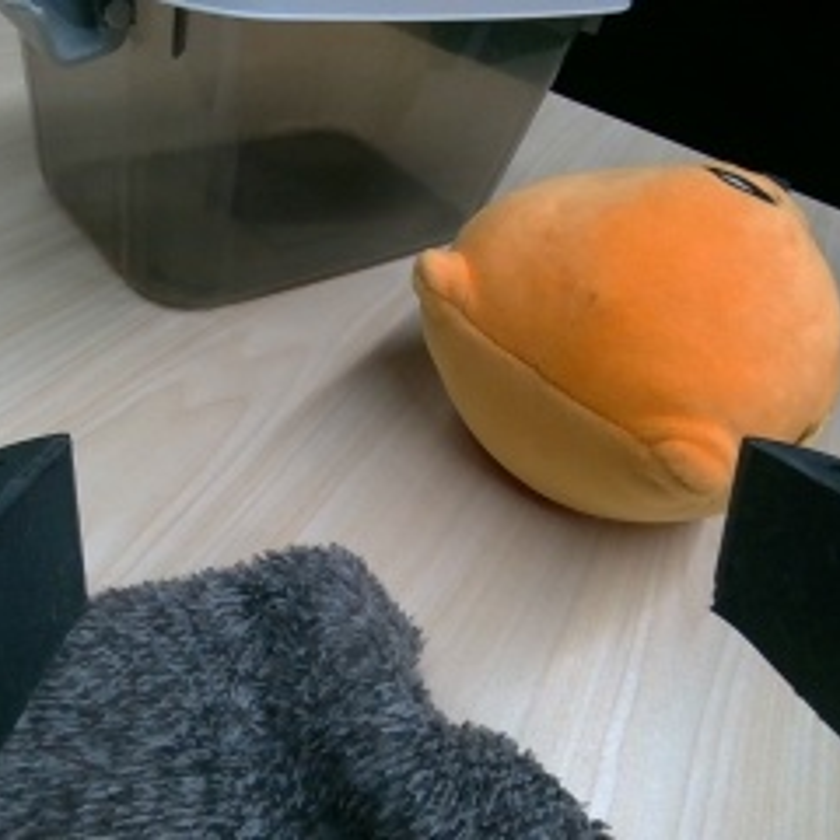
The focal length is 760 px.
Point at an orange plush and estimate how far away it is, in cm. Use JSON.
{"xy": [628, 292], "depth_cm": 21.1}
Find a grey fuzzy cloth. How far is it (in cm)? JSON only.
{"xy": [232, 719], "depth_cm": 17.4}
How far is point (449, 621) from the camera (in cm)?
22.4
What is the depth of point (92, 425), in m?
0.251
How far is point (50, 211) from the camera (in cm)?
33.5
